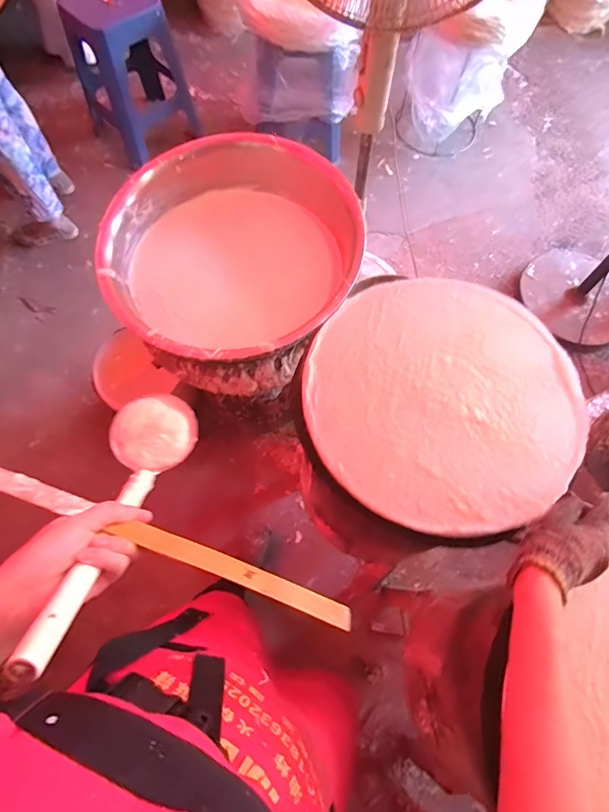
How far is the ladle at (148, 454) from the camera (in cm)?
40.5
